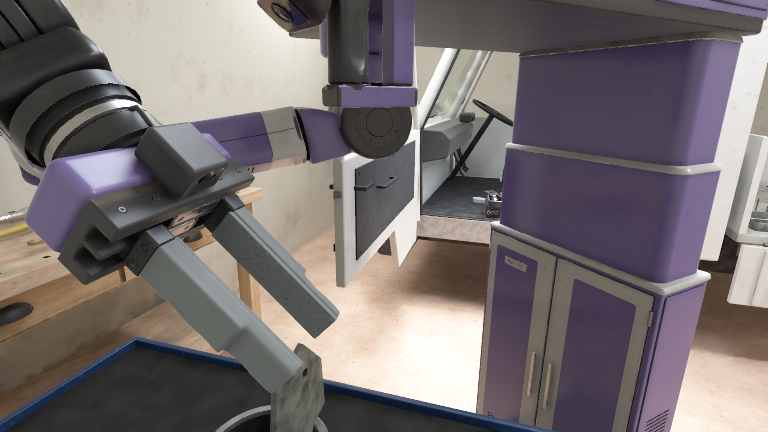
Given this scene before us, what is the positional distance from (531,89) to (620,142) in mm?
278

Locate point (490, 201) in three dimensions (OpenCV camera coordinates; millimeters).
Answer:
(600, -82, 2331)

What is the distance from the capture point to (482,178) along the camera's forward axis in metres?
3.52

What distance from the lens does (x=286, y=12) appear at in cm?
39.1

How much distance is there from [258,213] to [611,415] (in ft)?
8.56

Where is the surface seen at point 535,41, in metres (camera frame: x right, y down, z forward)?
(0.316, -0.364, 0.864)

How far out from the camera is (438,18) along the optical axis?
61.2cm

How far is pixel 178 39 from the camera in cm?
220.9

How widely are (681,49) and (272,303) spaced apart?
249.7cm

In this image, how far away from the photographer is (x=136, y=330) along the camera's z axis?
6.373ft

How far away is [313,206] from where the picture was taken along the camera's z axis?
3897 mm

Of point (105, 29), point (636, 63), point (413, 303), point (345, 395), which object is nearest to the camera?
point (345, 395)

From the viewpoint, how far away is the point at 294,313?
0.27 metres

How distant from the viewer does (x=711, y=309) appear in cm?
267.3

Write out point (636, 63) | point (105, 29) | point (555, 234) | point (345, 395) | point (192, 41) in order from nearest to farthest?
point (345, 395)
point (636, 63)
point (555, 234)
point (105, 29)
point (192, 41)

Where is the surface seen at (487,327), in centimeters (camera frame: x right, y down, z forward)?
(32.2, 34.7, 128.9)

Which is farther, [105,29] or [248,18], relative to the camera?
[248,18]

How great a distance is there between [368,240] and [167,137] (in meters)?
1.23

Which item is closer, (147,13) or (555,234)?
(555,234)

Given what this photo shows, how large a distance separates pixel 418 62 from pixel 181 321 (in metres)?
3.82

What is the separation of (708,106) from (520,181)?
1.415 feet

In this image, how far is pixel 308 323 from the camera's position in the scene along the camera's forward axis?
274 mm

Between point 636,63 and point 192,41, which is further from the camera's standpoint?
point 192,41
